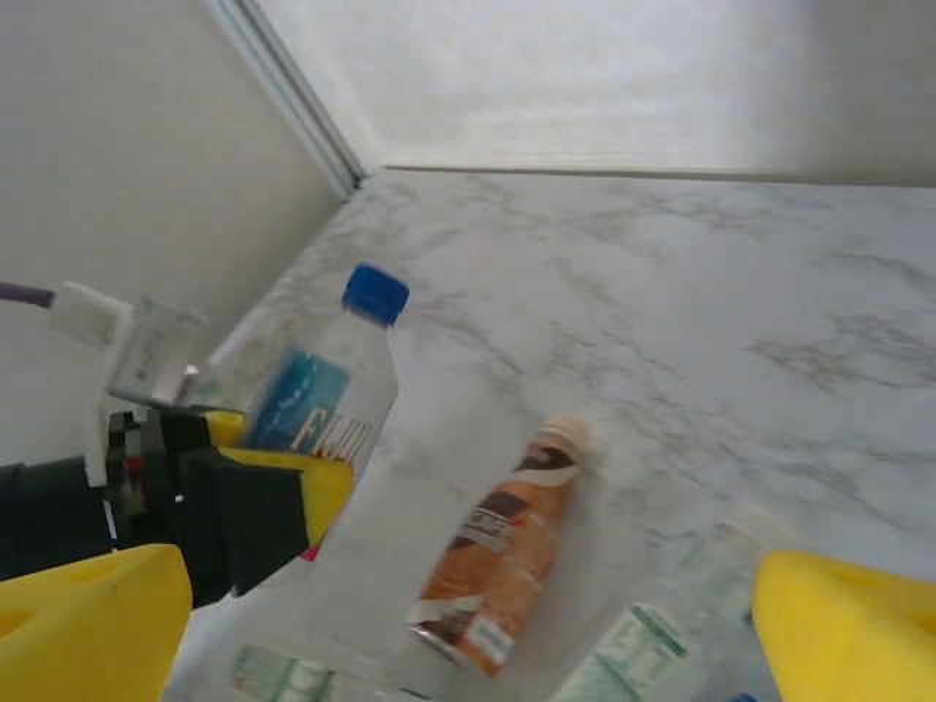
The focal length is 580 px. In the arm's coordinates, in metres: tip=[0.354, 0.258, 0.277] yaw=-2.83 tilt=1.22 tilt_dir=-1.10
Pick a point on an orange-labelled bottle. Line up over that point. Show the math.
Orange-labelled bottle: pixel (497, 563)
Where the gripper would land: below the image
Error right in the image ≈ -0.071 m
Error up in the image ≈ 0.094 m
Image right, in the arm's axes = (cos(yaw), sin(yaw)) = (cos(-2.83), sin(-2.83)) = (-0.952, -0.307)
Image up, in the arm's axes = (-sin(yaw), cos(yaw)) = (0.307, -0.952)
Move = error right · image right + error up · image up = -0.071 · (-0.952, -0.307) + 0.094 · (0.307, -0.952) = (0.096, -0.068) m
Goal = tip + move = (0.354, 0.258) + (0.096, -0.068) = (0.450, 0.190) m
Length of the move = √(0.096² + (-0.068)²) = 0.118 m
Lined up before the move (within 0.02 m)? 0.118 ≥ 0.02, so no
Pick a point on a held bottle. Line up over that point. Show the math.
Held bottle: pixel (315, 394)
Where the gripper would land: below the image
Error right in the image ≈ -0.114 m
Error up in the image ≈ 0.133 m
Image right, in the arm's axes = (cos(yaw), sin(yaw)) = (cos(-2.83), sin(-2.83)) = (-0.952, -0.307)
Image up, in the arm's axes = (-sin(yaw), cos(yaw)) = (0.307, -0.952)
Move = error right · image right + error up · image up = -0.114 · (-0.952, -0.307) + 0.133 · (0.307, -0.952) = (0.149, -0.092) m
Goal = tip + move = (0.354, 0.258) + (0.149, -0.092) = (0.503, 0.166) m
Length of the move = √(0.149² + (-0.092)²) = 0.175 m
Lined up before the move (within 0.02 m)? 0.175 ≥ 0.02, so no
